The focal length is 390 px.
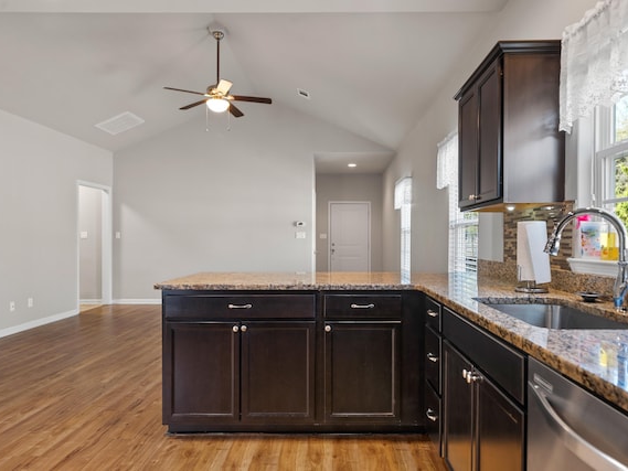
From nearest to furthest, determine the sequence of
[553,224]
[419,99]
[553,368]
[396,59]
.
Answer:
[553,368], [553,224], [396,59], [419,99]

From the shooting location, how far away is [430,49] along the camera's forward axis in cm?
330

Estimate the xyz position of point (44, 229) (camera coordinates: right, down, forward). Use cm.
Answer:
(-358, -7, 529)

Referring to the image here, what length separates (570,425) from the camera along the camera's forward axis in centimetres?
89

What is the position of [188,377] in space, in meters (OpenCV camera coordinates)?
(-0.72, 0.82, 2.26)

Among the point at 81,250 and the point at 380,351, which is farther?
the point at 81,250

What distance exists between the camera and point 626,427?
2.33ft

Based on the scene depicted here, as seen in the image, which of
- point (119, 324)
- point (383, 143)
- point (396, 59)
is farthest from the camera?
point (383, 143)

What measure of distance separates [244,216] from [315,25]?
3.83 m

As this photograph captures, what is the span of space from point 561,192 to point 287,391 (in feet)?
5.91

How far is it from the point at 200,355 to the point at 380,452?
1.15 meters

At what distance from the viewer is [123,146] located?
6.76 meters

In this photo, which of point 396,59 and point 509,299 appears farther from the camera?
point 396,59

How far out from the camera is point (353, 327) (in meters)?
2.25

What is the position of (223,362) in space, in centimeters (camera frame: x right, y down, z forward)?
(-52, 73, 225)

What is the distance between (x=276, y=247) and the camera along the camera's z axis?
6.81 metres

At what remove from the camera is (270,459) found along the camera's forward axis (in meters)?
2.11

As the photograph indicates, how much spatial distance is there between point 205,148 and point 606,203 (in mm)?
6147

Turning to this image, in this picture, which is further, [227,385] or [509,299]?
[227,385]

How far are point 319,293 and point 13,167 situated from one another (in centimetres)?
460

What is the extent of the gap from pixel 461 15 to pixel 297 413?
2.95 metres

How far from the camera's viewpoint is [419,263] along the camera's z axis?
5003mm

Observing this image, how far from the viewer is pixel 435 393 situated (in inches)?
79.3
